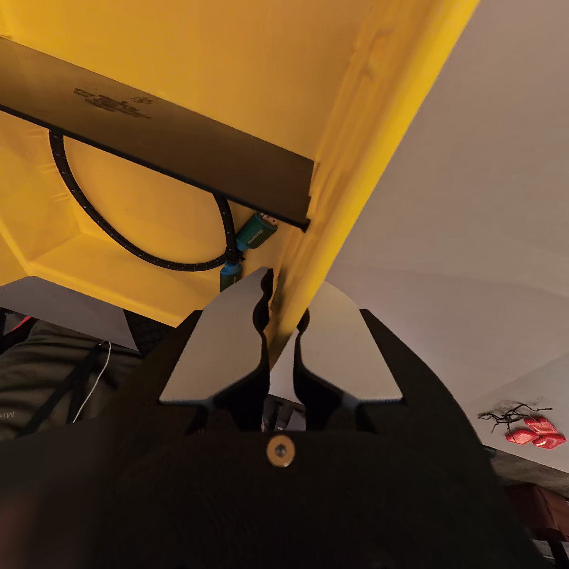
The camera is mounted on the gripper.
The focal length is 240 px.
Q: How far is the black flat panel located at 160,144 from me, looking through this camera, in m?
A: 0.097 m
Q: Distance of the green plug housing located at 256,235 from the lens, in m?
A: 0.167 m
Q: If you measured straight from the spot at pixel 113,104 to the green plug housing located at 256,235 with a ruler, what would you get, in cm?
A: 9.6 cm
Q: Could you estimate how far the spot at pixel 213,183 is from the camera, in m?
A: 0.088 m
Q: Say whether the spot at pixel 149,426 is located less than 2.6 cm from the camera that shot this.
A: no
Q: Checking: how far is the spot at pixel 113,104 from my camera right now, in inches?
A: 4.4 in
